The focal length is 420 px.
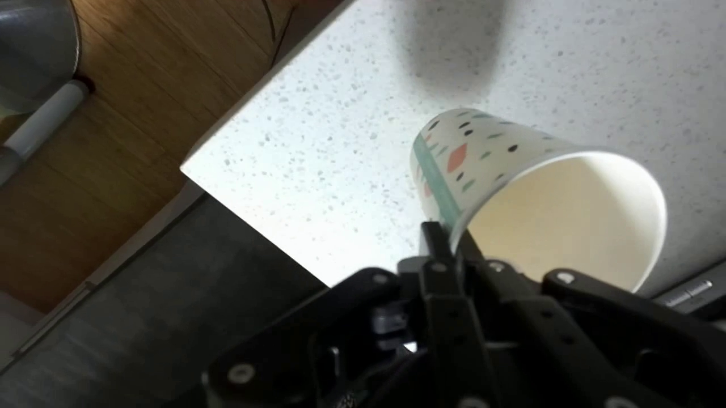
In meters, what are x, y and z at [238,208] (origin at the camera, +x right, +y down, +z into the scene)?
(-0.089, 0.002, 0.292)

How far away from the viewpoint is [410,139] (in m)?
0.279

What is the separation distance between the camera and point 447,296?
10.5cm

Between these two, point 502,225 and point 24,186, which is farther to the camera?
point 24,186

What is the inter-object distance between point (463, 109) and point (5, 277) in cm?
169.8

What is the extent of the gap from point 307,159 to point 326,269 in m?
0.096

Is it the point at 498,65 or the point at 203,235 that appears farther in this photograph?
the point at 203,235

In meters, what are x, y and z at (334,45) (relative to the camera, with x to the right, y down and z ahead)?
(-0.018, -0.094, 0.243)

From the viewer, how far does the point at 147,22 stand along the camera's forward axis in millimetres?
1034

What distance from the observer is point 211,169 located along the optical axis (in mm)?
274

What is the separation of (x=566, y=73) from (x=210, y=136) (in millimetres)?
232

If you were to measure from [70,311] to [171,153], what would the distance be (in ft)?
1.760

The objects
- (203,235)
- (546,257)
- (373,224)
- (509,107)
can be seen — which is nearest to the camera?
(546,257)

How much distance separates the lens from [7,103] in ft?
3.597

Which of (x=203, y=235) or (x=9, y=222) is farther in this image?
(x=9, y=222)

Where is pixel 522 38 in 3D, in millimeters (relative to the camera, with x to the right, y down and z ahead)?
(95, -102, 253)

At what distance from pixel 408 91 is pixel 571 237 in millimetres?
129

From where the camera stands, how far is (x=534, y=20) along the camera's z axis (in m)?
0.248

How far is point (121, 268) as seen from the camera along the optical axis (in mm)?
780

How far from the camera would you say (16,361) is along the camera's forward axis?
0.855 meters

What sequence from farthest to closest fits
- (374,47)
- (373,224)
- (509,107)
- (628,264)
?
(373,224) > (509,107) > (374,47) > (628,264)

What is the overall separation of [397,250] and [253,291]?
1.861ft

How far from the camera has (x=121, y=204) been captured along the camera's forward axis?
4.175 ft
